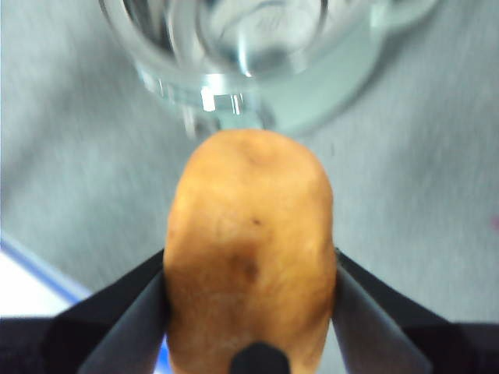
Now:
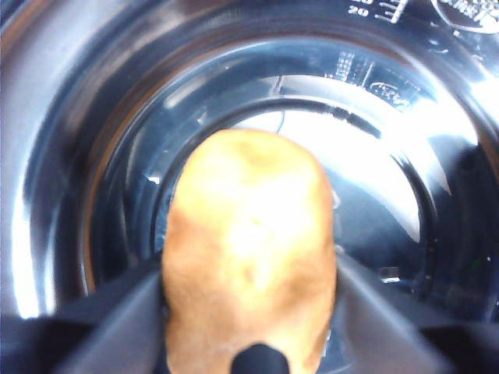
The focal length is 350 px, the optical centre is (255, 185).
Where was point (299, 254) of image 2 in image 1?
moved
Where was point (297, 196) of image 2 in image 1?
moved
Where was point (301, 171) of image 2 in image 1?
moved
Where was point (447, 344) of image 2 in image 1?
on the gripper
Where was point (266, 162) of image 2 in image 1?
moved
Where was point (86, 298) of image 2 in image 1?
on the gripper
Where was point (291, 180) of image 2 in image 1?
moved
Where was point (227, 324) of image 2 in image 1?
moved
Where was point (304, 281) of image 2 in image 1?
moved
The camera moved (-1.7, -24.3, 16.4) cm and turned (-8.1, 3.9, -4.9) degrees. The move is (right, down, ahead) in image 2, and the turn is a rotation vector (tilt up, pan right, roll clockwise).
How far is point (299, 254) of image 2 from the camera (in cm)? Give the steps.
Same point in image 1: it moved, so can't triangulate
Depth: about 9.0 cm
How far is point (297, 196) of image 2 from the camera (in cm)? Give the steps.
Same point in image 1: it moved, so can't triangulate
Depth: about 9.2 cm
